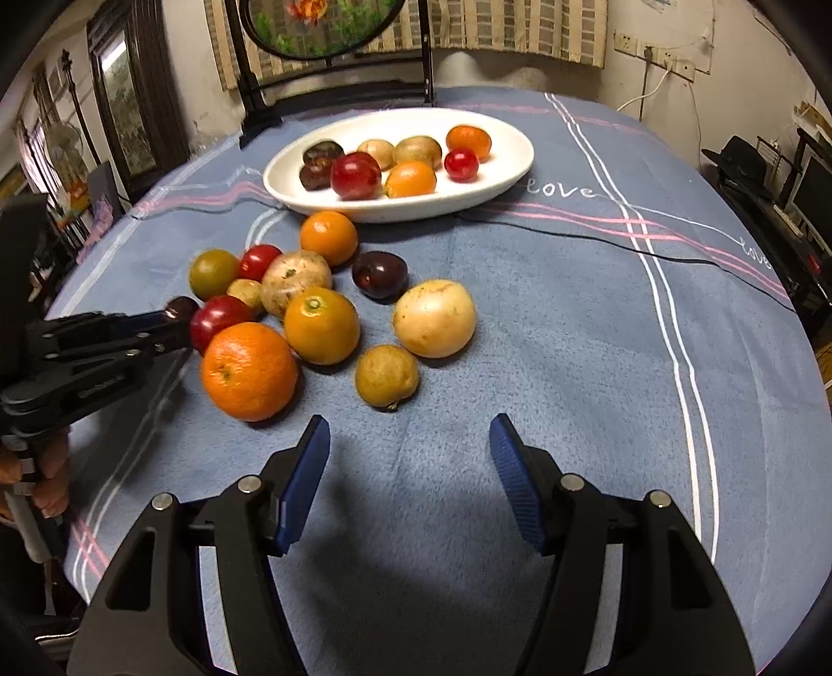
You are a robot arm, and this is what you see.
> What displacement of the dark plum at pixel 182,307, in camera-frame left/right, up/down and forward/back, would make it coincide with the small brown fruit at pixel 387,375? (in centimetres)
Right 14.2 centimetres / down 3.6 centimetres / back 3.9 centimetres.
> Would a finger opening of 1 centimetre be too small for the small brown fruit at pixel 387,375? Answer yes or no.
Yes.
